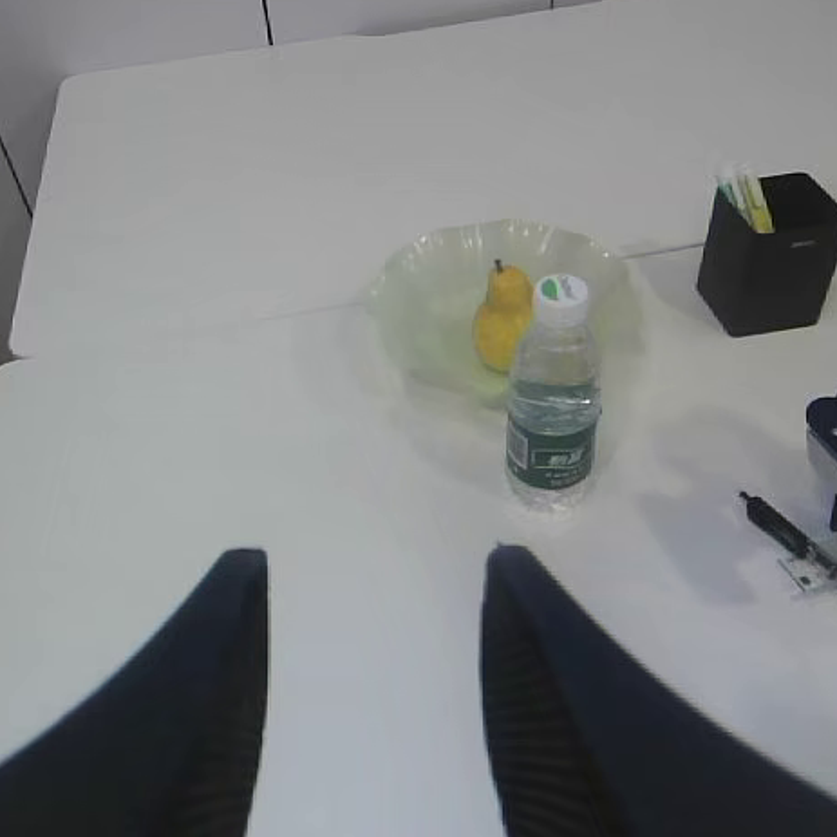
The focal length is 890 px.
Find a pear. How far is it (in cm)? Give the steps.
Position in the image: (503, 317)
Opposite edges: (486, 365), (519, 270)
Span in pixels = sqrt((519 - 486)**2 + (365 - 270)**2) = 101 px
Physical span ~ 8.1 cm
Depth = focal length * physical span / span in pixels = 890 * 8.1 / 101 = 71.4 cm
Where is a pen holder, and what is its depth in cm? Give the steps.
Position in the image: (760, 281)
Opposite edges: (755, 333), (790, 174)
Span in pixels = sqrt((790 - 755)**2 + (333 - 174)**2) = 163 px
Physical span ~ 12.9 cm
Depth = focal length * physical span / span in pixels = 890 * 12.9 / 163 = 70.4 cm
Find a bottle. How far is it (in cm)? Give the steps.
Position in the image: (555, 396)
Opposite edges: (511, 390), (599, 395)
Span in pixels = sqrt((599 - 511)**2 + (395 - 390)**2) = 88 px
Physical span ~ 5.5 cm
Depth = focal length * physical span / span in pixels = 890 * 5.5 / 88 = 55.6 cm
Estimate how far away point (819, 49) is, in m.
1.083
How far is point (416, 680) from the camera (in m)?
0.538
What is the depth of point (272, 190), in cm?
97.3
